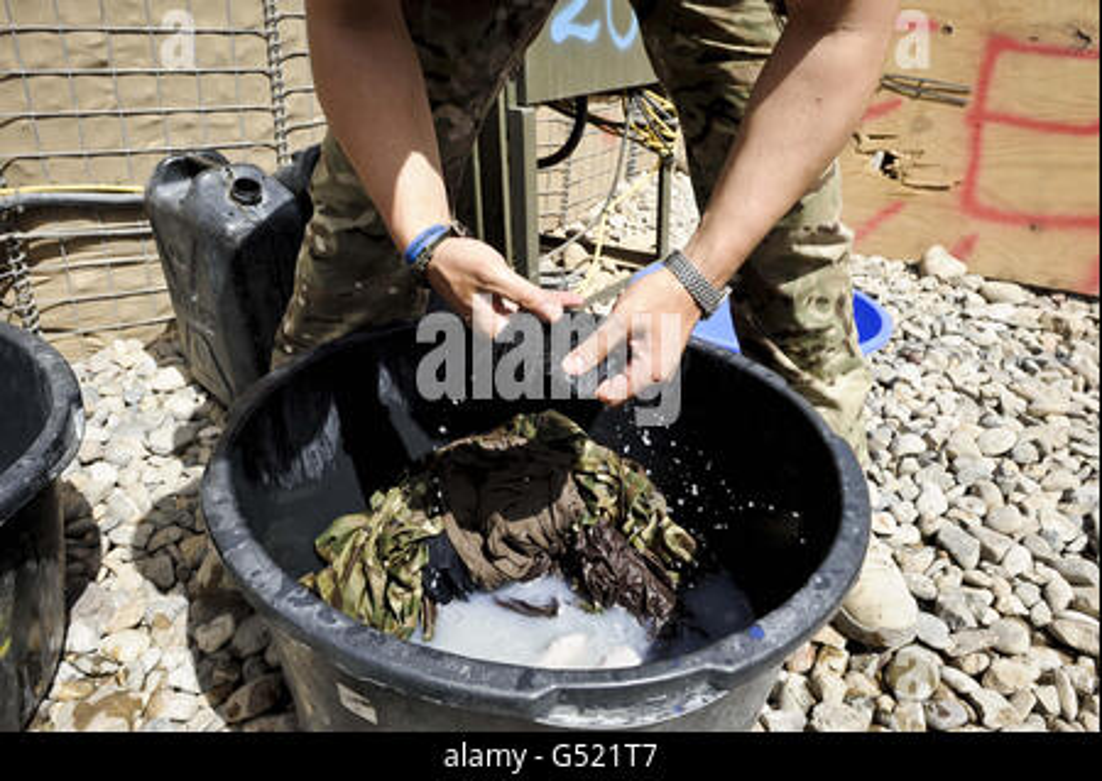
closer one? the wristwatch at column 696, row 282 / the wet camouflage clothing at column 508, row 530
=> The wristwatch
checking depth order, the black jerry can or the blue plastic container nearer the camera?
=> The black jerry can
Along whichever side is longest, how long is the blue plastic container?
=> 1.4 feet
